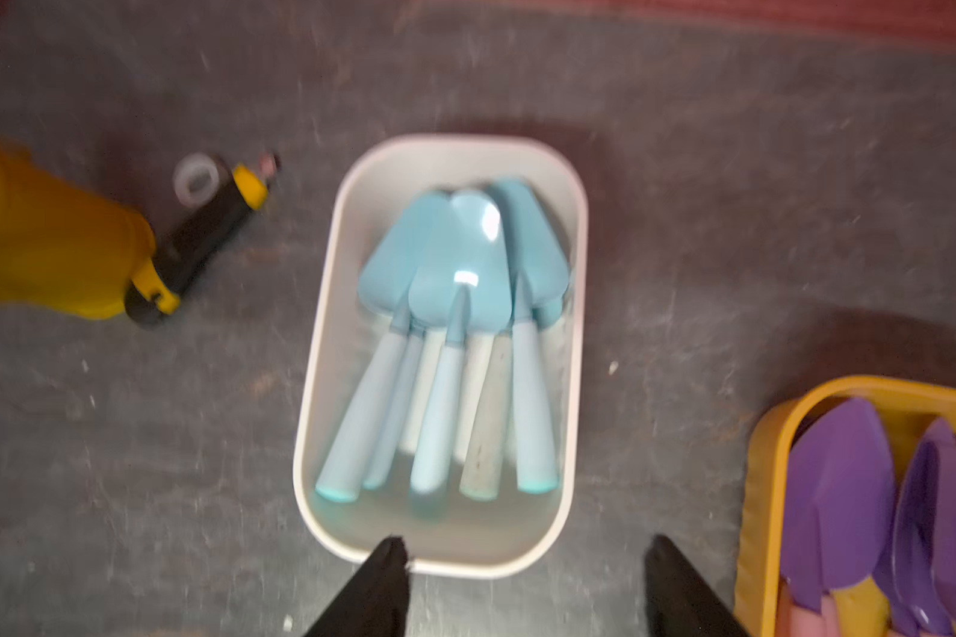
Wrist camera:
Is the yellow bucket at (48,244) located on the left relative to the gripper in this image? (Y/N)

Y.

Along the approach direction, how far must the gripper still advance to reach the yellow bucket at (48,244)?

About 8.0 inches along the axis.

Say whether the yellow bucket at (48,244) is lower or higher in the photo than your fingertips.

In the photo, the yellow bucket at (48,244) appears higher than the fingertips.

